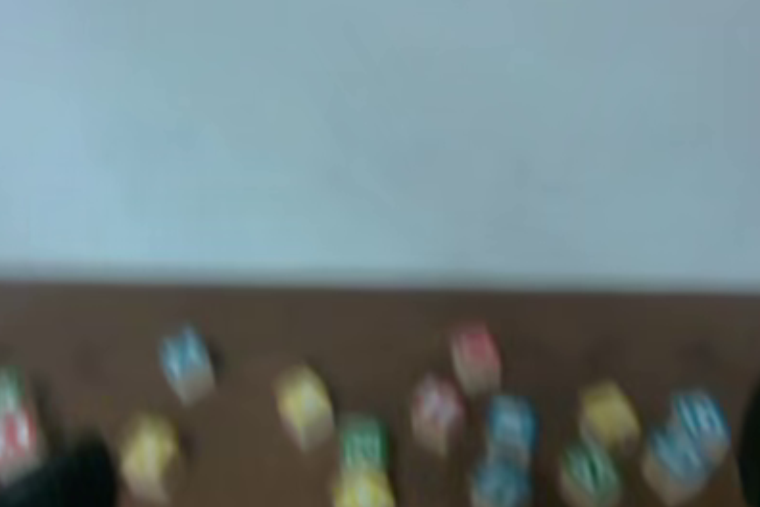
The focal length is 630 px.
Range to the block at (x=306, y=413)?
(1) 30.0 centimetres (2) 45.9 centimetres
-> (2)
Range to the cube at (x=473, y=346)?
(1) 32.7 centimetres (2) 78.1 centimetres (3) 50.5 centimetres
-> (3)
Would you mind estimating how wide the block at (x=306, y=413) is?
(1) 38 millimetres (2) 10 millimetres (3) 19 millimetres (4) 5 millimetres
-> (1)
